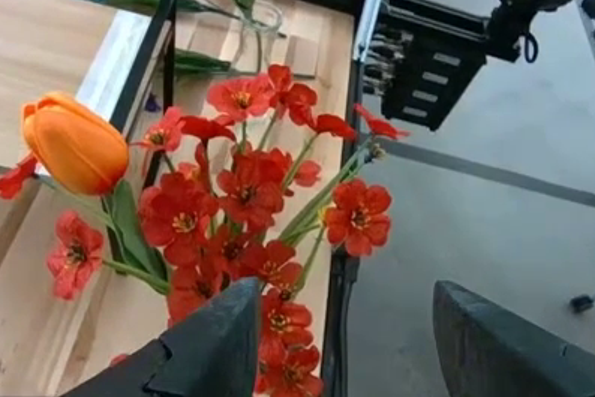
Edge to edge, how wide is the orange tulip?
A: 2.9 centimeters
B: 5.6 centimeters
A
